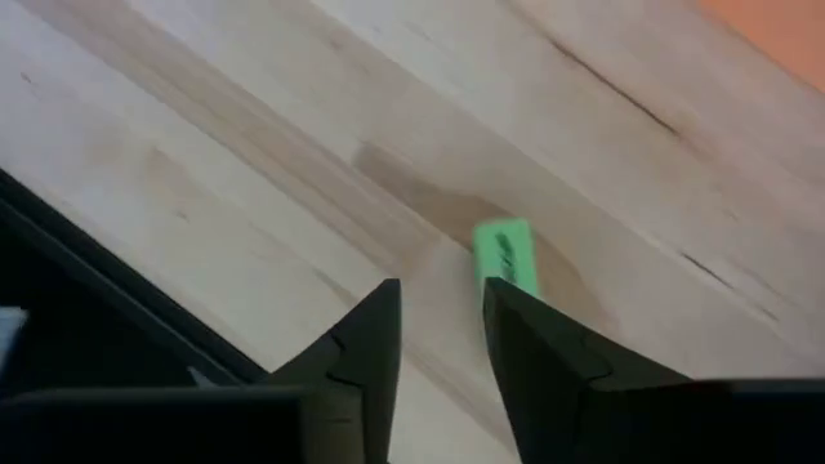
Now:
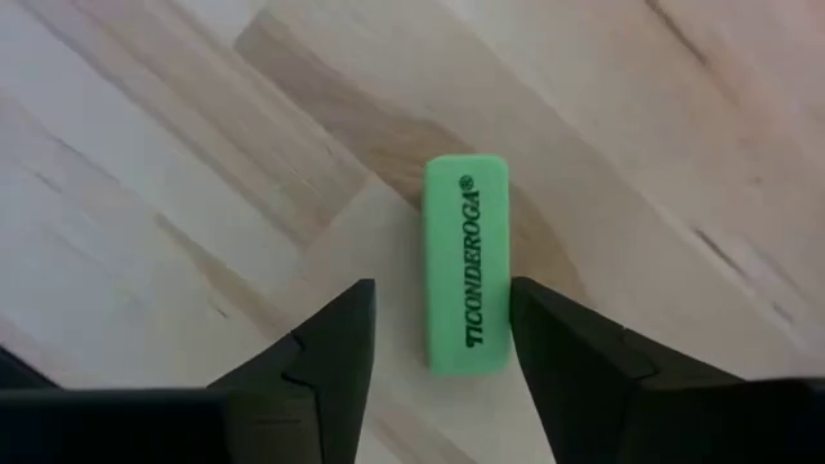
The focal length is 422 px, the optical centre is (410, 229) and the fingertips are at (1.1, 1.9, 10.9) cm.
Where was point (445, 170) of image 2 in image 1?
[486, 230]
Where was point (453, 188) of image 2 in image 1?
[492, 242]
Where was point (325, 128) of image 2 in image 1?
[409, 206]
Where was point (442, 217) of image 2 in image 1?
[488, 261]
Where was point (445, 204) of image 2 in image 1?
[488, 252]
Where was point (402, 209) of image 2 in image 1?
[465, 255]
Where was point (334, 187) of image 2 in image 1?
[417, 242]
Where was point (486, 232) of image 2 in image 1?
[520, 271]
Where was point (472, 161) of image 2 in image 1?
[505, 223]
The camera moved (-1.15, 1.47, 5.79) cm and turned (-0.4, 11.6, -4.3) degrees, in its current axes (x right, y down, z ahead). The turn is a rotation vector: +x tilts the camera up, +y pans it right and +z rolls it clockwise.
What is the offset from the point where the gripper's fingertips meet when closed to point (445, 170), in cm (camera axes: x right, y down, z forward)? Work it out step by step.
Match in image 1: (486, 230)
Lens distortion: small
With the camera's turn undone = (486, 230) rotated by (0.4, -11.6, 4.3) degrees = (400, 229)
Disparity in y = 229 - 170 = 59 px
Pixels from centre = 229 - 229 = 0 px
Depth = (focal length · move down - pixels from centre · move ahead) / disparity = (422 · 1.47 - 0 · 5.79) / 59 = (620.34 - 0) / 59 = 620.34 / 59 = 10.5 cm
Right of the camera = (x - centre x) · depth / focal length = (445 - 410) · 10.5 / 422 = 0.9 cm
Down from the camera = (y - centre y) · depth / focal length = (170 - 229) · 10.5 / 422 = -1.5 cm
From the fingertips = (right, down, depth) - fingertips = (0.9, -1.5, 10.5) - (1.1, 1.9, 10.9) = (-0.2, -3.4, -0.4) cm
If I closed now, would that point be between the fingertips? no
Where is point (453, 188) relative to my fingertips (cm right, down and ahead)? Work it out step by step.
Match in image 1: (492, 242)
Lens distortion: small
With the camera's turn undone = (492, 242) rotated by (0.4, -11.6, 4.3) degrees = (405, 242)
Disparity in y = 242 - 188 = 54 px
Pixels from centre = 242 - 229 = 13 px
Depth = (focal length · move down - pixels from centre · move ahead) / disparity = (422 · 1.47 - 13 · 5.79) / 54 = (620.34 - 75.27) / 54 = 545.07 / 54 = 10.1 cm
Right of the camera = (x - centre x) · depth / focal length = (453 - 410) · 10.1 / 422 = 1.0 cm
Down from the camera = (y - centre y) · depth / focal length = (188 - 229) · 10.1 / 422 = -1.0 cm
From the fingertips = (right, down, depth) - fingertips = (1.0, -1.0, 10.1) - (1.1, 1.9, 10.9) = (-0.1, -2.9, -0.8) cm
If I closed now, would that point be between the fingertips? no
